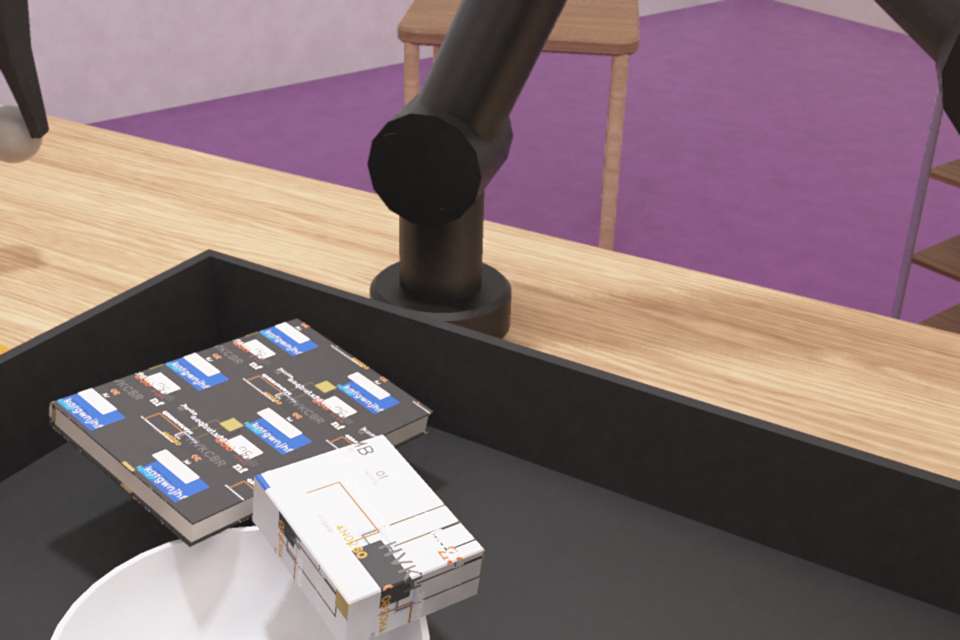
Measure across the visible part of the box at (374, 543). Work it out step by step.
Physical size ~ 9.3 cm
Edges: (313, 457), (425, 615)
Size in pixels = sqrt((425 - 313)**2 + (615 - 457)**2) = 194 px
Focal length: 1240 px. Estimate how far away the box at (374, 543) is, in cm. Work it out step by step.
Distance from the camera = focal length * physical size / size in pixels = 1240 * 9.3 / 194 = 59.4 cm
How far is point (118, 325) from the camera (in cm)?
75.8
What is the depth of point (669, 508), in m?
0.70
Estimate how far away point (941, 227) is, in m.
2.65
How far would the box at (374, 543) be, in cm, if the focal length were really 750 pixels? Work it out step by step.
Distance from the camera = focal length * physical size / size in pixels = 750 * 9.3 / 194 = 36.0 cm
